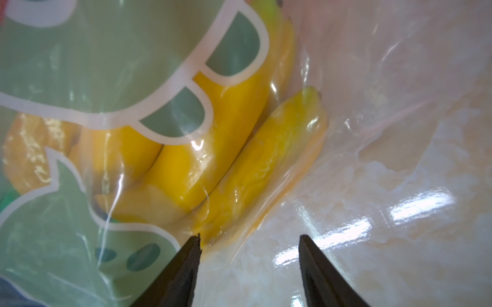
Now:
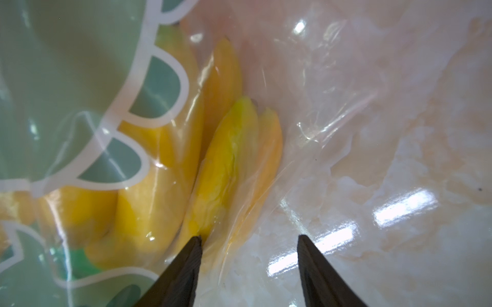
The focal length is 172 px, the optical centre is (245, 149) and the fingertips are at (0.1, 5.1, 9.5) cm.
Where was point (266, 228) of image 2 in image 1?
[286, 212]
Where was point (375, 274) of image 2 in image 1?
[400, 262]
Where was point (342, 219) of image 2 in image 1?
[367, 205]
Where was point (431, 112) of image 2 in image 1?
[478, 93]
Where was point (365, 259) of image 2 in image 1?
[390, 245]
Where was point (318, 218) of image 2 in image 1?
[342, 203]
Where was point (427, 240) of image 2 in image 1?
[461, 228]
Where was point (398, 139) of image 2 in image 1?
[437, 122]
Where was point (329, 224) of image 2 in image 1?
[353, 209]
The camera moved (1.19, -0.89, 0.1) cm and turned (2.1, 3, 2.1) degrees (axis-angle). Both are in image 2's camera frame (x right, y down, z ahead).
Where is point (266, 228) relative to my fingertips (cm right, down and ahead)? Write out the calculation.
Same point in image 1: (286, 212)
Lens distortion: small
With the camera's turn undone = (286, 212) rotated by (-2.1, -3, -2.1) degrees = (279, 217)
Shift in x = 279 - 266 = 13 px
Pixels from centre = 279 - 245 = 34 px
Depth = (focal length × move right - pixels from centre × move ahead) / shift = (172 × 1.19 - 34 × 0.1) / 13 = (204.68 - 3.4) / 13 = 201.28 / 13 = 15.5 cm
Right of the camera ≈ 1.8 cm
Down from the camera ≈ 6.7 cm
From the fingertips = (right, down, depth) - fingertips = (1.8, 6.7, 15.5) - (0.1, 5.1, 9.5) = (1.7, 1.6, 6.0) cm
Between the fingers? no
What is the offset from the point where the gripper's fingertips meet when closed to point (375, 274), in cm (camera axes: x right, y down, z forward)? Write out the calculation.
Same point in image 1: (400, 262)
Lens distortion: small
With the camera's turn undone = (400, 262) rotated by (-2.1, -3, -2.1) degrees = (392, 260)
Shift in x = 392 - 375 = 17 px
Pixels from centre = 392 - 245 = 147 px
Depth = (focal length × move right - pixels from centre × move ahead) / shift = (172 × 1.19 - 147 × 0.1) / 17 = (204.68 - 14.7) / 17 = 189.98 / 17 = 11.2 cm
Right of the camera ≈ 8.4 cm
Down from the camera ≈ 7.6 cm
From the fingertips = (right, down, depth) - fingertips = (8.4, 7.6, 11.2) - (0.1, 5.1, 9.5) = (8.3, 2.5, 1.7) cm
Between the fingers? no
